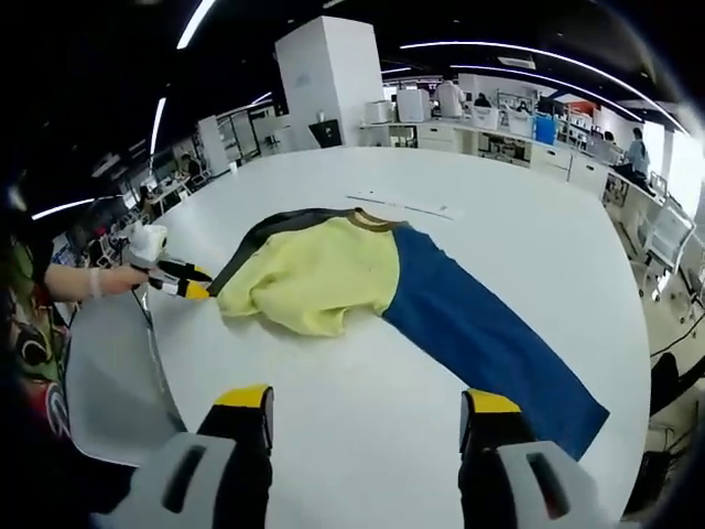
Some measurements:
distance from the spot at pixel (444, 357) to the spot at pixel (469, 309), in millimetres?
~73 mm.

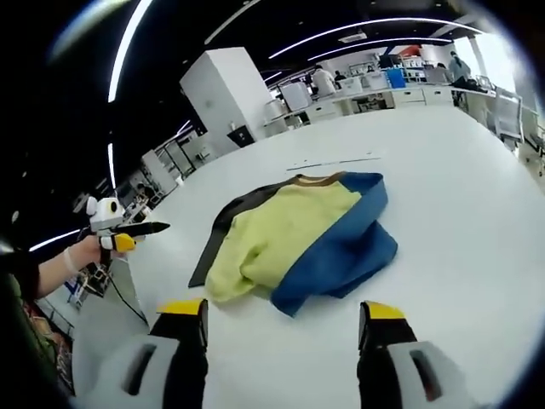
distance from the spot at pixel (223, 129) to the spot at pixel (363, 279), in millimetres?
~3331 mm.

